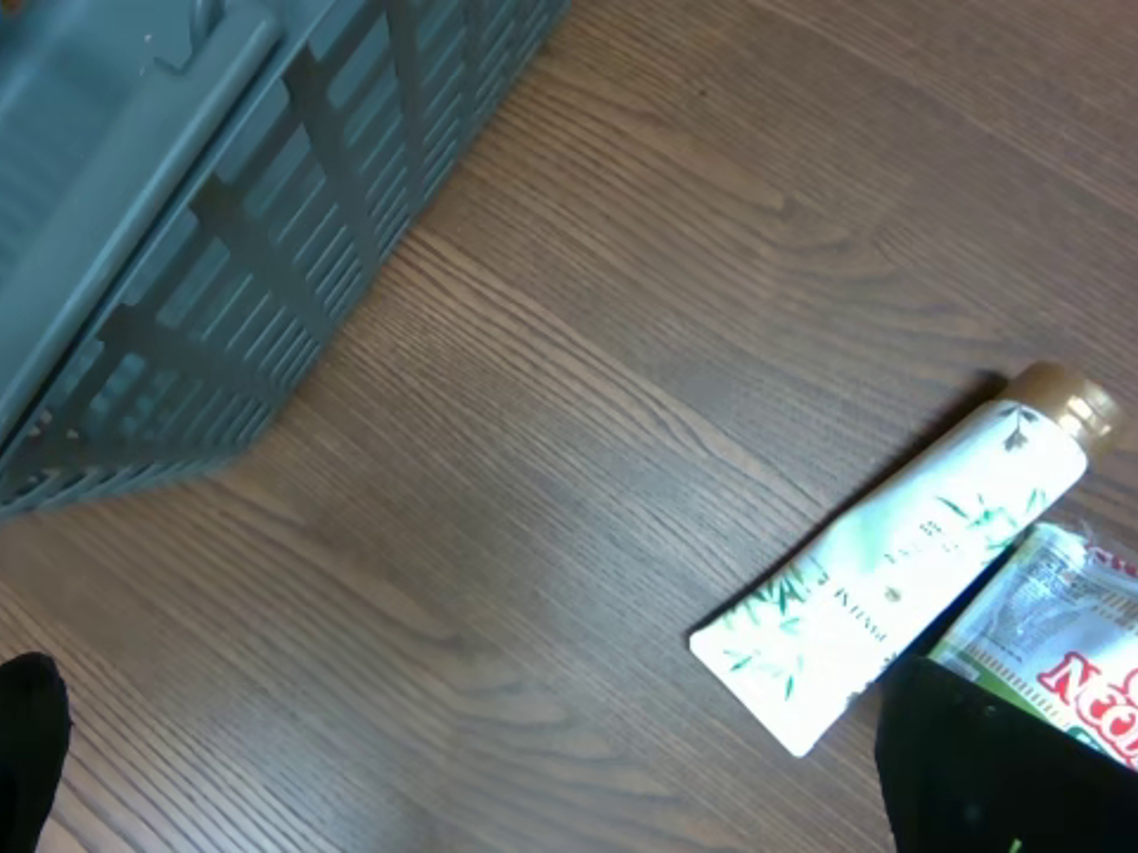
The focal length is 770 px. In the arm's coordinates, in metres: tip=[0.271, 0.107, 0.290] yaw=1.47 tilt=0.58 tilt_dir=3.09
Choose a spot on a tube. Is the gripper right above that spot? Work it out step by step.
Tube: pixel (797, 648)
Where the gripper would land: (475, 566)
Offset right in the image ≈ 0.151 m
Offset up in the image ≈ -0.035 m
Image right, in the arm's axes = (cos(yaw), sin(yaw)) = (cos(1.47), sin(1.47)) = (0.101, 0.995)
Image up, in the arm's axes = (-sin(yaw), cos(yaw)) = (-0.995, 0.101)
Move = offset right × image right + offset up × image up = 0.151 × (0.101, 0.995) + (-0.035) × (-0.995, 0.101) = (0.050, 0.147) m
New position = tip + move = (0.271, 0.107) + (0.050, 0.147) = (0.321, 0.254) m
Length of the move = √(0.050² + 0.147²) = 0.155 m
Lined up (within 0.02 m)? 0.155 ≥ 0.02, so no
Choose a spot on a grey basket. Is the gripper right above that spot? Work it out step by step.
Grey basket: pixel (8, 204)
Where the gripper would land: (475, 566)
Offset right in the image ≈ -0.247 m
Offset up in the image ≈ 0.185 m
Image right, in the arm's axes = (cos(yaw), sin(yaw)) = (cos(1.47), sin(1.47)) = (0.101, 0.995)
Image up, in the arm's axes = (-sin(yaw), cos(yaw)) = (-0.995, 0.101)
Move = offset right × image right + offset up × image up = -0.247 × (0.101, 0.995) + 0.185 × (-0.995, 0.101) = (-0.209, -0.227) m
New position = tip + move = (0.271, 0.107) + (-0.209, -0.227) = (0.062, -0.120) m
Length of the move = √((-0.209)² + (-0.227)²) = 0.309 m
Lined up (within 0.02 m)? 0.309 ≥ 0.02, so no
